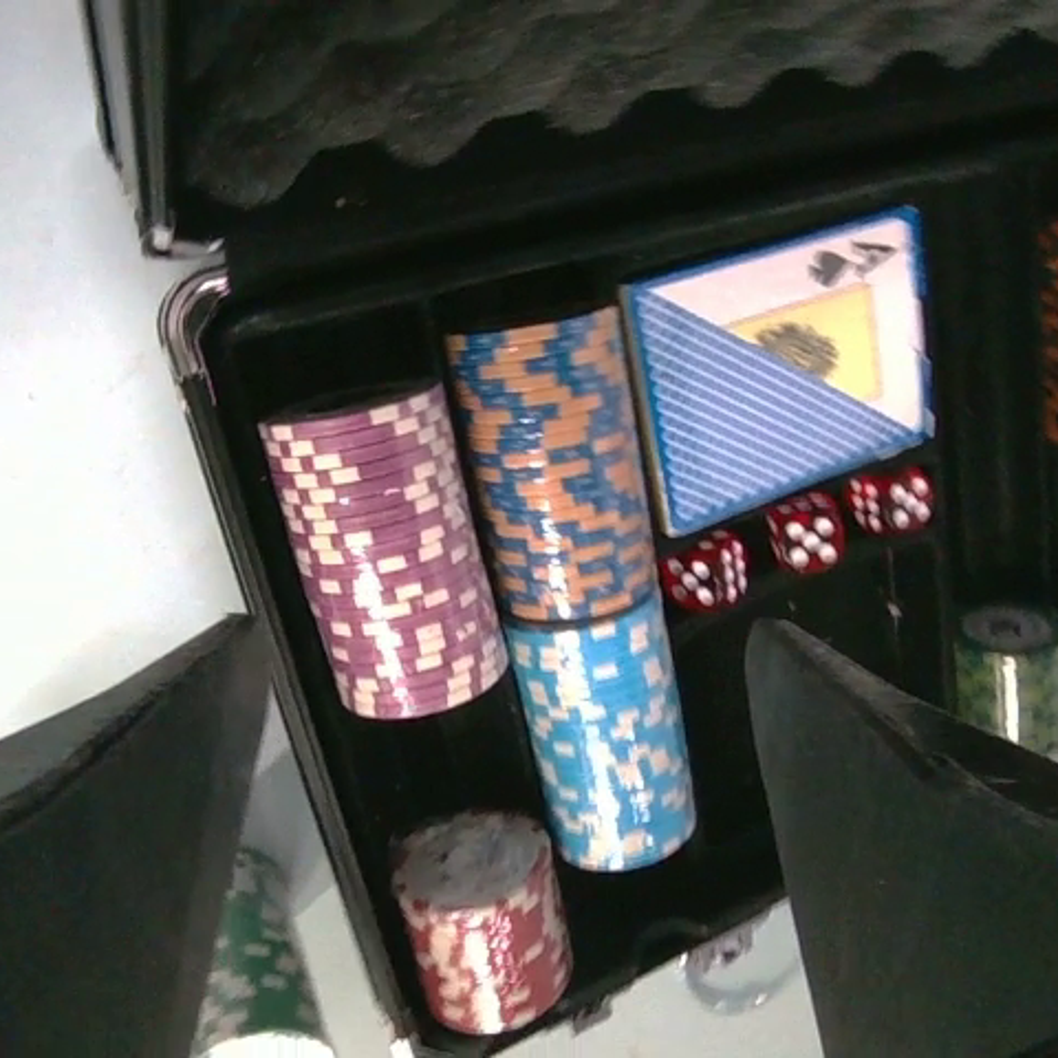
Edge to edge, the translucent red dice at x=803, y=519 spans 0.020m.
